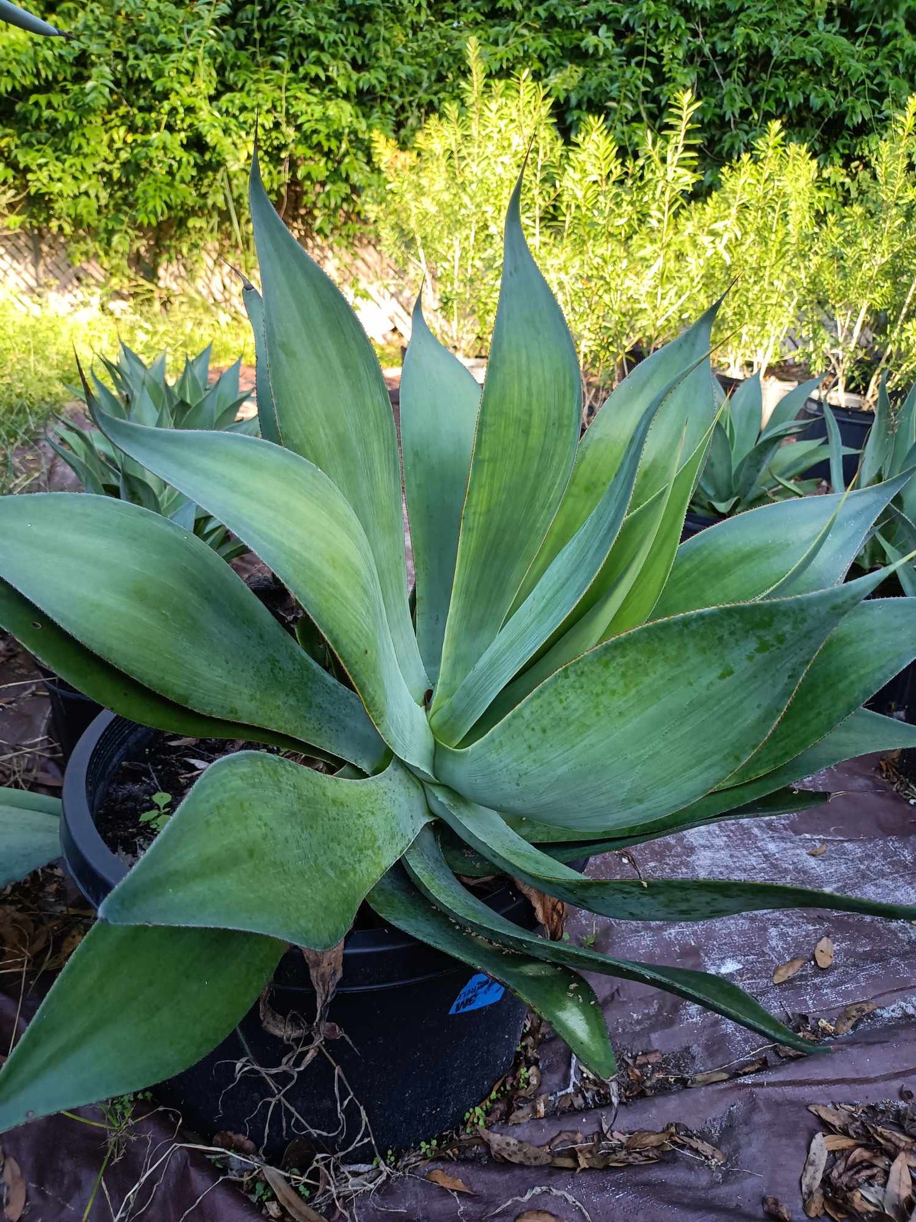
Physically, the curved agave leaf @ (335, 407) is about 41.1 cm in length.
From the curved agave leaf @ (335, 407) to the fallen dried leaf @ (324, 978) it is 41.0 cm.
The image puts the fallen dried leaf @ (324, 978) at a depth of 79.3 cm.
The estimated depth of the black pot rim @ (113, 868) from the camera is 81.6 cm.
